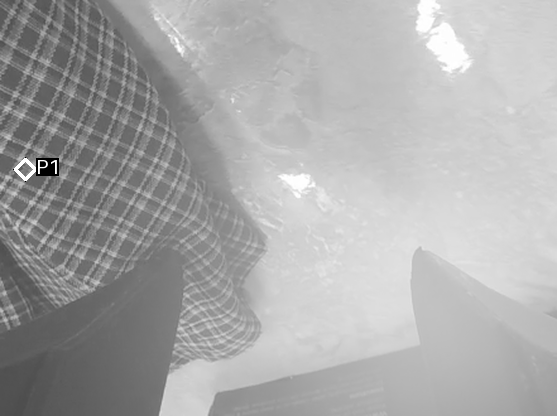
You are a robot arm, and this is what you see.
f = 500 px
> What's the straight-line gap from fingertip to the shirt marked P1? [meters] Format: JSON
{"answer_m": 0.077}
